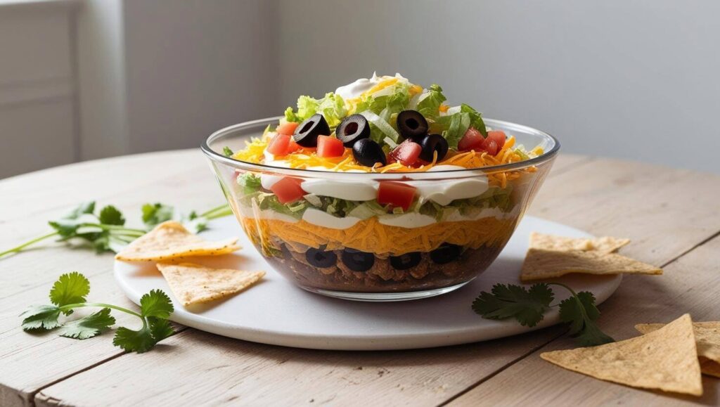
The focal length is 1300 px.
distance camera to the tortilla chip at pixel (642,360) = 710 mm
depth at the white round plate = 764 mm
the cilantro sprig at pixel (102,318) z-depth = 772 mm
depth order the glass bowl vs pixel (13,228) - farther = pixel (13,228)
